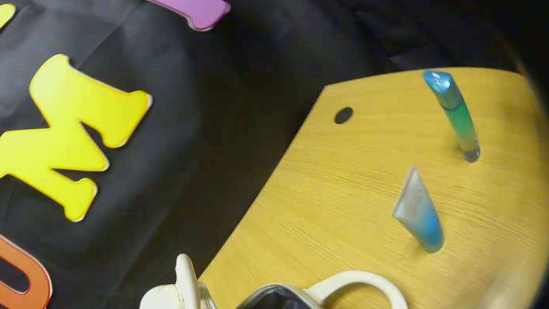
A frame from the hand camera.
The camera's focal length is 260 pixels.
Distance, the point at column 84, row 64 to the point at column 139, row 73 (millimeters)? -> 135 mm
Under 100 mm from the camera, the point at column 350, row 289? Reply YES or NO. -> NO
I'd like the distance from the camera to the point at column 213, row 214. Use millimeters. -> 520 mm
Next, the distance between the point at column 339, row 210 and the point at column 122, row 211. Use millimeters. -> 429 mm
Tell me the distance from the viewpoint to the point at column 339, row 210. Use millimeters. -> 413 mm
